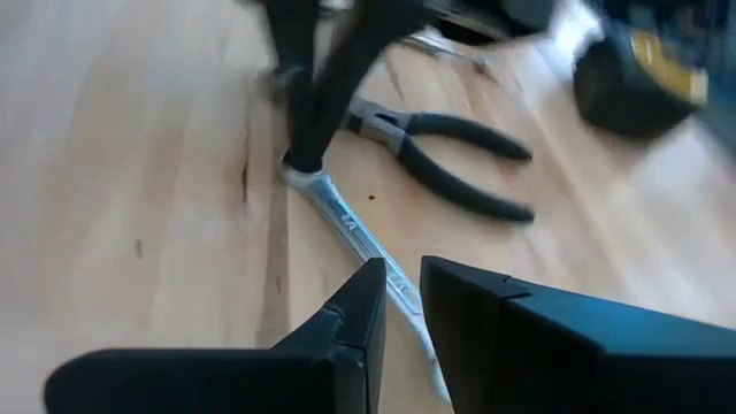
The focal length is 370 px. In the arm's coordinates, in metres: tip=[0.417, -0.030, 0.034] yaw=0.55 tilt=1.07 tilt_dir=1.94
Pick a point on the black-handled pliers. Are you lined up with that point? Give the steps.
Black-handled pliers: at (443, 181)
Where the gripper would land, going straight down: (371, 320)
Offset right in the picture ≈ 0.035 m
Offset up in the picture ≈ 0.074 m
Picture right, in the arm's axes = (cos(yaw), sin(yaw)) = (cos(0.55), sin(0.55)) = (0.853, 0.523)
Picture up, in the arm's axes = (-sin(yaw), cos(yaw)) = (-0.523, 0.853)
Move = offset right * picture right + offset up * picture up = 0.035 * (0.853, 0.523) + 0.074 * (-0.523, 0.853) = (-0.009, 0.081) m
Goal = tip + move = (0.417, -0.030) + (-0.009, 0.081) = (0.408, 0.051) m
Distance to move = sqrt((-0.009)^2 + 0.081^2) = 0.081 m
Lined up (within 0.02 m)? 0.081 >= 0.02, so no
